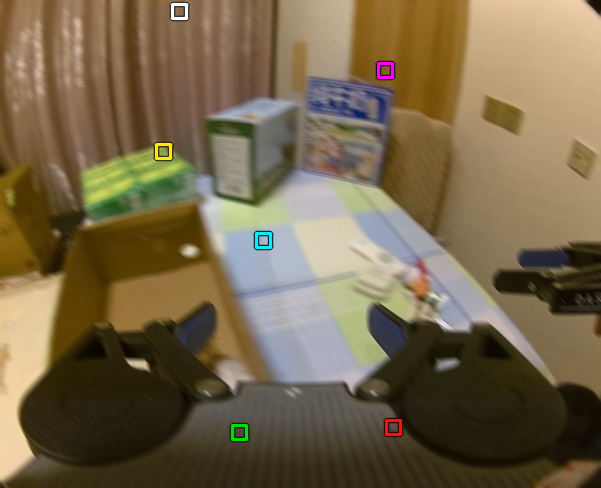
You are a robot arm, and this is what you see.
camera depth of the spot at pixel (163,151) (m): 0.675
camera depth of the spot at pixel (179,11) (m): 0.976
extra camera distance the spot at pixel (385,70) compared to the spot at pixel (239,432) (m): 0.676
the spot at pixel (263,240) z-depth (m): 0.556
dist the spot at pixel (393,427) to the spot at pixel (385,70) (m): 0.916
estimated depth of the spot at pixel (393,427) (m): 0.045
